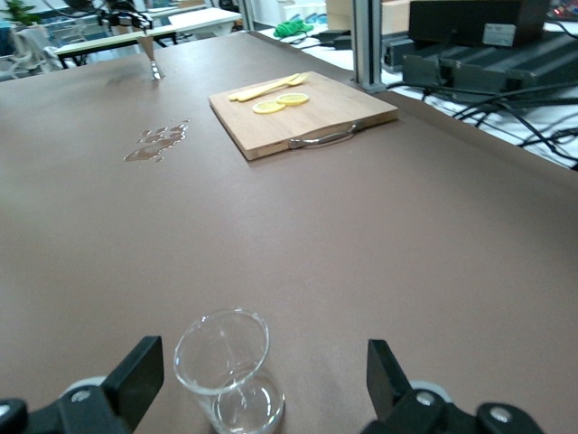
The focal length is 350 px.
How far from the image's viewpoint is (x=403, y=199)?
35.3 centimetres

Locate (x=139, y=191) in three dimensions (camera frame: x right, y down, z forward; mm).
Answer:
(-197, -36, 454)

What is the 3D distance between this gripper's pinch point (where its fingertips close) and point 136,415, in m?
0.061

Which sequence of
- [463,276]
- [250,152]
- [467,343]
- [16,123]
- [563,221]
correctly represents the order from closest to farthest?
1. [467,343]
2. [463,276]
3. [563,221]
4. [250,152]
5. [16,123]

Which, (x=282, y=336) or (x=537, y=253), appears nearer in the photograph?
(x=282, y=336)

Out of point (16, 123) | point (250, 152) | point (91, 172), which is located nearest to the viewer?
point (250, 152)

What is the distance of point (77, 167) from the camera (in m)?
0.552

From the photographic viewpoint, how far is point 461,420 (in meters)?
0.101

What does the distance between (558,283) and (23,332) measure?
0.407 metres

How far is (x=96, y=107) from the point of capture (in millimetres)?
862

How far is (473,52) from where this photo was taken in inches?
22.49

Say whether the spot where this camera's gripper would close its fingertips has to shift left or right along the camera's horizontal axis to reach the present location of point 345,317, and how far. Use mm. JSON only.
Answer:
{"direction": "right", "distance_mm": 49}

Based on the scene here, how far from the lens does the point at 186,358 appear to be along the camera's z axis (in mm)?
236

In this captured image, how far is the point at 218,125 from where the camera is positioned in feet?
2.022

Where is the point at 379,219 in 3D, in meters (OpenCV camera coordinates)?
(0.084, 0.001, 0.332)

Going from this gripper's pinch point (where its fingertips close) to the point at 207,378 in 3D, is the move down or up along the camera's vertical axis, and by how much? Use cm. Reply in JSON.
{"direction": "down", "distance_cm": 4.2}

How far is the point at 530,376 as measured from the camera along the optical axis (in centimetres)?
19.4

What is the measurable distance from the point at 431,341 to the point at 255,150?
1.095 feet

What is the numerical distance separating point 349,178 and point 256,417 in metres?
0.272

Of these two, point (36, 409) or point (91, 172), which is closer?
point (36, 409)

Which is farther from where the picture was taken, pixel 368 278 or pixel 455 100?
pixel 455 100

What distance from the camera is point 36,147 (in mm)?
672

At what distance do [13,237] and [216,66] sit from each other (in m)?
0.822

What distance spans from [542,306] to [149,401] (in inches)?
9.49

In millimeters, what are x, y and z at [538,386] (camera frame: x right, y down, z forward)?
(136, 92, 190)

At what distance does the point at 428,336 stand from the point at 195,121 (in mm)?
569

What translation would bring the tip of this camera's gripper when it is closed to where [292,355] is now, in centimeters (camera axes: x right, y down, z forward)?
(1.1, 2.9, 6.3)
